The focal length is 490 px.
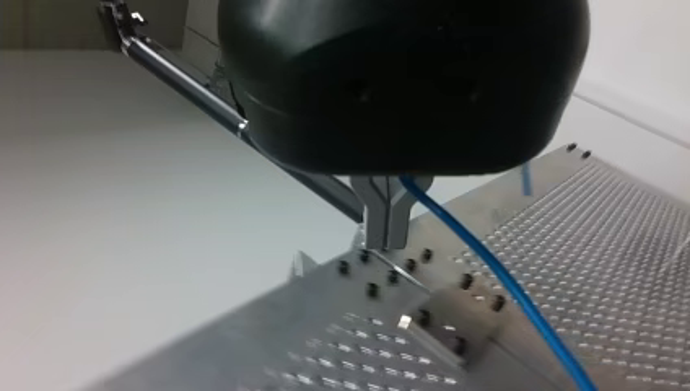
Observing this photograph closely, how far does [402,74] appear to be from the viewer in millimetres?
76

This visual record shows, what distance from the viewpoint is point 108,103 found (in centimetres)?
204.7

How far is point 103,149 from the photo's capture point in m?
1.76

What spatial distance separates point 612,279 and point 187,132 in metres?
1.85

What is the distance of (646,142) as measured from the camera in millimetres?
1282

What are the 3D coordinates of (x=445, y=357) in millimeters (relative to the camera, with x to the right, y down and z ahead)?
(65, 101, 340)

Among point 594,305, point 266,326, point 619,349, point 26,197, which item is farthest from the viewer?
point 26,197

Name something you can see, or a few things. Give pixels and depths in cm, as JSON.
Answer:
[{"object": "slender post", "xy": [187, 80], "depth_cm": 66.9}]

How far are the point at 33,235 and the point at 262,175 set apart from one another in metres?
0.84

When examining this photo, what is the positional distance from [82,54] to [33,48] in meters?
0.26

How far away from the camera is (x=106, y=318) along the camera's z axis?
3.832 ft

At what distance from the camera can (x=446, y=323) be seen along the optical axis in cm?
36.6

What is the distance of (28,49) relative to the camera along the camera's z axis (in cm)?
210.6

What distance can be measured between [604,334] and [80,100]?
2.11 metres

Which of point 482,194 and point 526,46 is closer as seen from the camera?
point 526,46

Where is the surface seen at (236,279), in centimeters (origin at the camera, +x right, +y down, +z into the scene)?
(-32.7, 19.7, 142.2)

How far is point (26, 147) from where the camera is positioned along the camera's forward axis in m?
1.62

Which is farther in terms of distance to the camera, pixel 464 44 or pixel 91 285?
pixel 91 285
